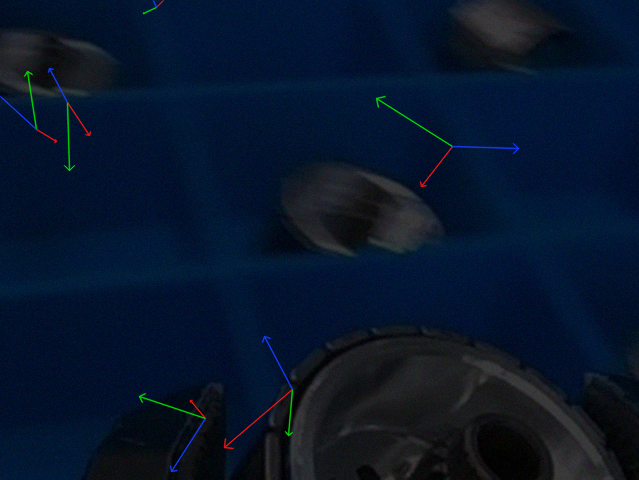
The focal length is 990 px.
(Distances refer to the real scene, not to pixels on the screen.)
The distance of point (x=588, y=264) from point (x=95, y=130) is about 0.097 meters.
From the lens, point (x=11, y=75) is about 0.207 meters away.
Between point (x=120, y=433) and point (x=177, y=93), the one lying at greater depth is point (x=177, y=93).
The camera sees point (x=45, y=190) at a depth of 0.195 meters.
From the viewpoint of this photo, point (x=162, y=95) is 0.192 meters away.
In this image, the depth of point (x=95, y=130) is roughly 0.191 meters.
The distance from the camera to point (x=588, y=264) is 0.183 meters.
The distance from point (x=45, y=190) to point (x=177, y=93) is 0.033 meters.
